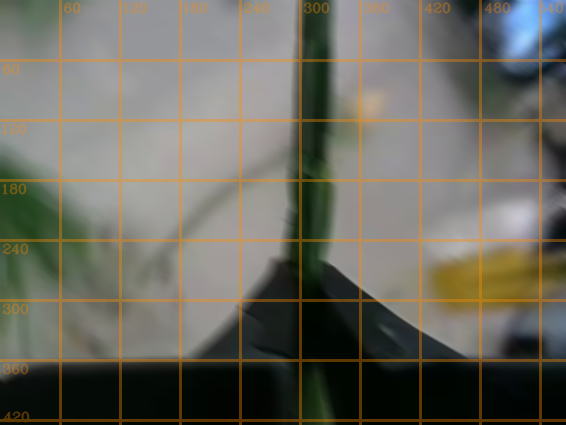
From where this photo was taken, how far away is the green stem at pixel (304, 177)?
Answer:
~10 cm
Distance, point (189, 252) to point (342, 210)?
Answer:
~19 cm
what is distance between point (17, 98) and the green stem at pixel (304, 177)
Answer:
~26 cm
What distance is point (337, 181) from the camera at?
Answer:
~44 cm
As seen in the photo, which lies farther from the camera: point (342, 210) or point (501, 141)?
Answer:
point (501, 141)
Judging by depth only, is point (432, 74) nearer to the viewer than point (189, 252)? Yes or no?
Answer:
no
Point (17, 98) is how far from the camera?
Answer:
~26 cm
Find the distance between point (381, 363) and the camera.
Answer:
~6 cm
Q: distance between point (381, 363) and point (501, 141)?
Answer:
~81 cm
